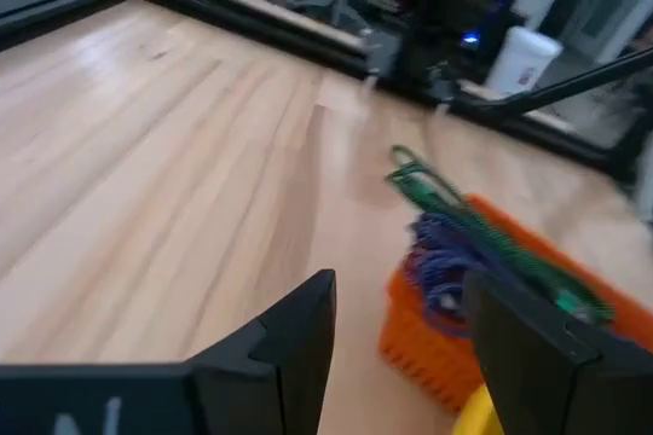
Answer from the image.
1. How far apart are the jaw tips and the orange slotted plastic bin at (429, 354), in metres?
0.118 m
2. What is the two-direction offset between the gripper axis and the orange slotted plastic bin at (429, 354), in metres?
0.024 m right, 0.085 m down
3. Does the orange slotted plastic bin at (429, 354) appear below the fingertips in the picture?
yes
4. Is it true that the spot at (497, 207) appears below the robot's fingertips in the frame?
no
